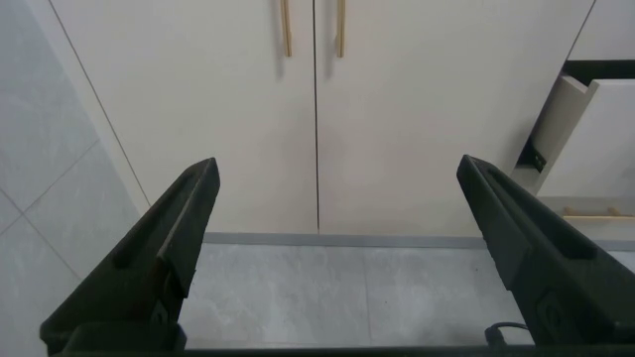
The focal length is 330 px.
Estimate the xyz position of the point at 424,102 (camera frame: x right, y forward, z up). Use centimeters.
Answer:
(18.4, 57.7, 13.9)

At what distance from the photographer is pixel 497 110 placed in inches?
22.98

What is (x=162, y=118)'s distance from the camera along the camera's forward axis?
61.1cm

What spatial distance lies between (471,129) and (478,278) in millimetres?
427

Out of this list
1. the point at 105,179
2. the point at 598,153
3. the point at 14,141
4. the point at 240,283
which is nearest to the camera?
the point at 14,141

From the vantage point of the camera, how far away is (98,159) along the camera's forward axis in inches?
25.18

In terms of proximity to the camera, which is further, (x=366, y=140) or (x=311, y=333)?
(x=311, y=333)

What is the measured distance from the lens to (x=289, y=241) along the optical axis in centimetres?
90.1

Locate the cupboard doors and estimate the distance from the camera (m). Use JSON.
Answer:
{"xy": [417, 100], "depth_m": 0.576}

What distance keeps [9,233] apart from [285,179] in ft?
1.509

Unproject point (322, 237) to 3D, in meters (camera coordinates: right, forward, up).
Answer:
(0.006, 0.881, -0.154)

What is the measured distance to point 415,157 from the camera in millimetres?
656

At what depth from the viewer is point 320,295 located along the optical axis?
80.4 centimetres

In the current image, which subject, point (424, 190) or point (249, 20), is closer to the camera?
point (249, 20)

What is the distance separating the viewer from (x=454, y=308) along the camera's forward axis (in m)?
0.774

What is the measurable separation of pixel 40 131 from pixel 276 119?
386 millimetres

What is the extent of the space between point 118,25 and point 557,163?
762mm

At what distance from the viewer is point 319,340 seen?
0.727m
